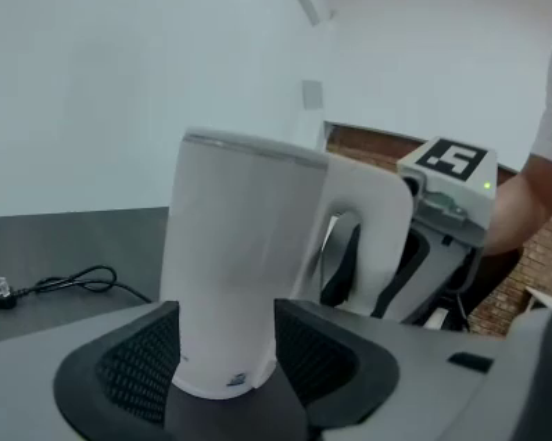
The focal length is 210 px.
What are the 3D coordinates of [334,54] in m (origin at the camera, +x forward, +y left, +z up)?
(1.318, -0.498, 1.210)

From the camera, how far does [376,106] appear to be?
4.281 feet

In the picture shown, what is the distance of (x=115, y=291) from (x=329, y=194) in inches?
12.82

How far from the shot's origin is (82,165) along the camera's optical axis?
39.6cm

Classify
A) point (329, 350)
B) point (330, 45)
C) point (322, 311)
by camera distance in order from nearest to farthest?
point (329, 350) → point (322, 311) → point (330, 45)

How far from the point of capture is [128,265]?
13.09 inches

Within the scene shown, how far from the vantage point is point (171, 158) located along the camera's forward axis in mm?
654

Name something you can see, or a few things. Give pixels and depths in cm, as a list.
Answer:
- white wall (64,63): 25.0 cm

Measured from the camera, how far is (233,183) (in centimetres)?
12.6

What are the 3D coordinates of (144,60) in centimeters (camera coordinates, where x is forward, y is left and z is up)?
(42.6, 35.8, 46.8)

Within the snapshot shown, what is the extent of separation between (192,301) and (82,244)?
0.37 m

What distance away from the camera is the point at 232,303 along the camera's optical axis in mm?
149

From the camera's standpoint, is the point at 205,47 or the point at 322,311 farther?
the point at 205,47

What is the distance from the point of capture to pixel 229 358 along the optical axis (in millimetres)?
168

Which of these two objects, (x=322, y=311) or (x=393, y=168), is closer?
(x=322, y=311)

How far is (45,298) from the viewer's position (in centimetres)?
17.3

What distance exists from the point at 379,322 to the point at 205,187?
0.388ft

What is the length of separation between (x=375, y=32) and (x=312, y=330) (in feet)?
6.29
